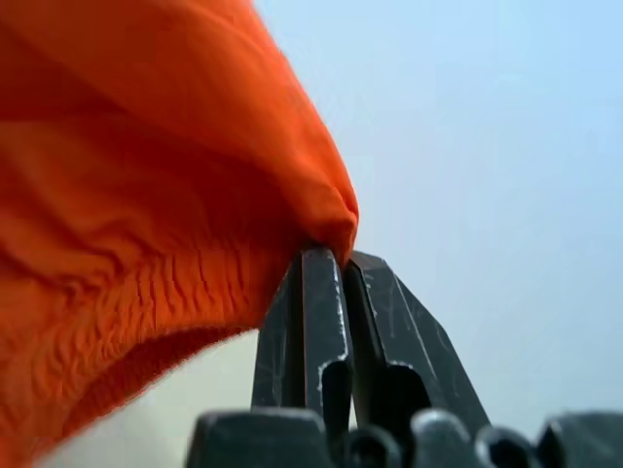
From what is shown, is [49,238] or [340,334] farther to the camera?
[49,238]

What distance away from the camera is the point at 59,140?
0.375 feet

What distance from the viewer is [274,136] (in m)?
0.080

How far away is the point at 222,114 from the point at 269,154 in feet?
0.045

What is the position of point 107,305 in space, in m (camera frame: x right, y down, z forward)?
(-0.057, 0.021, 0.110)

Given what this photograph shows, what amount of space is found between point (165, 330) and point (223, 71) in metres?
0.068

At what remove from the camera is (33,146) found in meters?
0.115

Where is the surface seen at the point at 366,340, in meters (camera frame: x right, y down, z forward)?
(0.010, 0.019, 0.066)

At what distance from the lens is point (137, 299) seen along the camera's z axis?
0.353ft

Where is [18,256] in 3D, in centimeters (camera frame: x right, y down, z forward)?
(-8.6, 0.7, 11.3)

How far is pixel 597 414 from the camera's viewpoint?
0.048 m

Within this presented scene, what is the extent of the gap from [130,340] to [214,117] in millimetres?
65

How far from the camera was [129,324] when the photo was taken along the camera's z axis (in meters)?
0.105

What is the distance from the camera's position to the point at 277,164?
80 millimetres

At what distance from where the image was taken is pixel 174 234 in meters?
0.110

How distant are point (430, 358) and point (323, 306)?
0.064 feet

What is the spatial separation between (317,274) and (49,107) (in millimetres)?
100

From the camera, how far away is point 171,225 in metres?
0.110

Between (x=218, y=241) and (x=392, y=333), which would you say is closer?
(x=392, y=333)

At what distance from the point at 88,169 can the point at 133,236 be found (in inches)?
0.96

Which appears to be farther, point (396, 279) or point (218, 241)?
point (218, 241)
